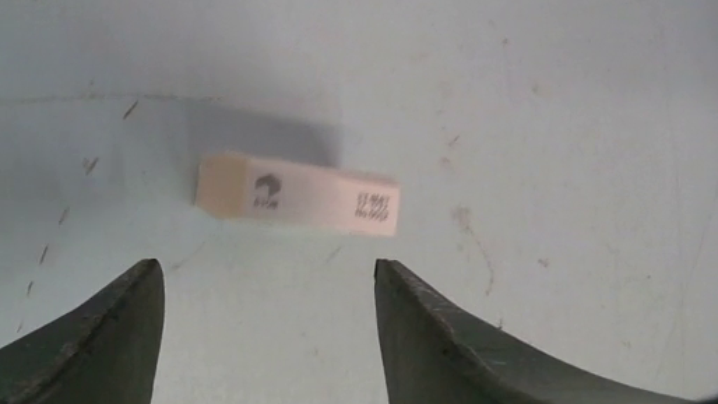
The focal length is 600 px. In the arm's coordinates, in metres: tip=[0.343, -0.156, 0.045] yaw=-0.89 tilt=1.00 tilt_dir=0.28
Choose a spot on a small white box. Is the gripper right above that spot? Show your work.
Small white box: pixel (273, 190)
Spot straight below the gripper: (205, 260)
Error right in the picture ≈ 0.006 m
Error up in the picture ≈ 0.020 m
Picture right, in the arm's axes = (cos(yaw), sin(yaw)) = (cos(-0.89), sin(-0.89)) = (0.629, -0.777)
Picture up, in the arm's axes = (-sin(yaw), cos(yaw)) = (0.777, 0.629)
Move = error right × picture right + error up × picture up = 0.006 × (0.629, -0.777) + 0.020 × (0.777, 0.629) = (0.019, 0.008) m
New position = tip + move = (0.343, -0.156) + (0.019, 0.008) = (0.362, -0.148) m
Length of the move = √(0.019² + 0.008²) = 0.021 m
Lined up (within 0.02 m)? 0.021 ≥ 0.02, so no
